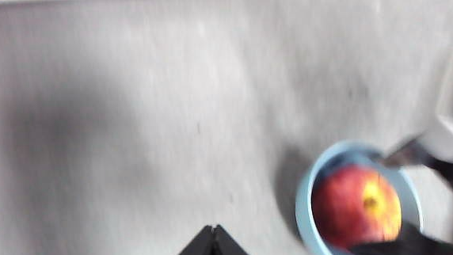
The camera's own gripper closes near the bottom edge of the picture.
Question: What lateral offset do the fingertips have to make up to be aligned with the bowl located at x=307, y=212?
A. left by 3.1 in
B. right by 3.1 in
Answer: B

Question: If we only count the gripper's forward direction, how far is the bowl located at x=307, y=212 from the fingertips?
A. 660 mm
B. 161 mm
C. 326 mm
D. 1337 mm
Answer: B

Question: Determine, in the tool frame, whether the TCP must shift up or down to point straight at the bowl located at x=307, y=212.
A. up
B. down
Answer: B

